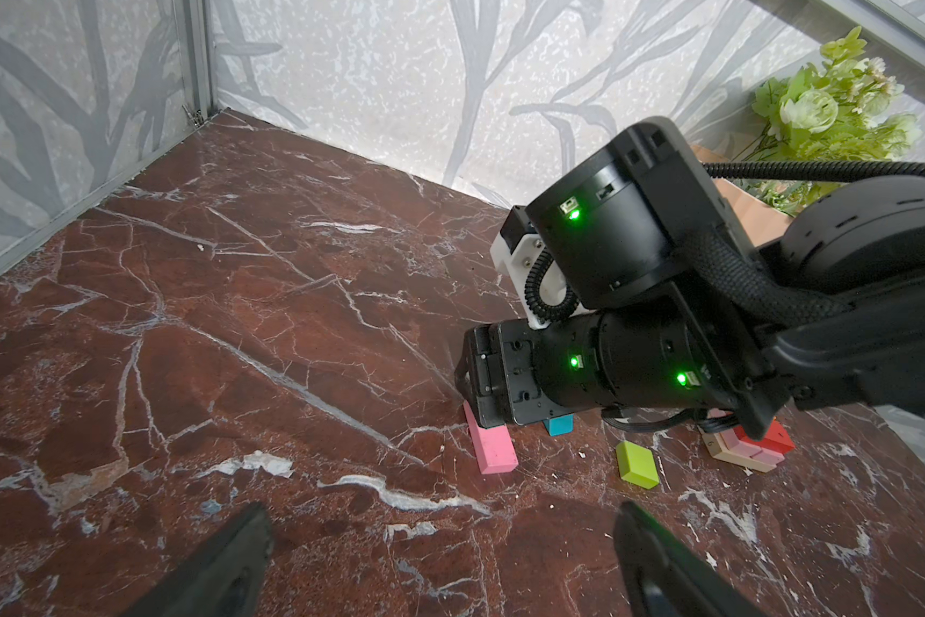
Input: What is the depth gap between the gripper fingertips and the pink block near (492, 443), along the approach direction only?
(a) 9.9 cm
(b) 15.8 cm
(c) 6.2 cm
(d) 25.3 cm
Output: b
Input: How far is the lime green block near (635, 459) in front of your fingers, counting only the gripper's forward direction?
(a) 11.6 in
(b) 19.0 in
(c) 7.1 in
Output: c
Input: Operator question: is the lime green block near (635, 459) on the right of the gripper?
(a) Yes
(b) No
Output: a
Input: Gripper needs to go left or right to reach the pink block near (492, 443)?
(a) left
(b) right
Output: b
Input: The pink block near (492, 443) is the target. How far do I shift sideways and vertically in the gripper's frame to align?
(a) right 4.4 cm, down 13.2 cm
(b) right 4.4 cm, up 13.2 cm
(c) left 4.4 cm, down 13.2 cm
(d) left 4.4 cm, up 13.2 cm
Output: a
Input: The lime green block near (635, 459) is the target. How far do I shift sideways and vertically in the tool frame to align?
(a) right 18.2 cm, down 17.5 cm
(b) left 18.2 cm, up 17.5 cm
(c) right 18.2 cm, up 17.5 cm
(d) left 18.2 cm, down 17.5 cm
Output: a
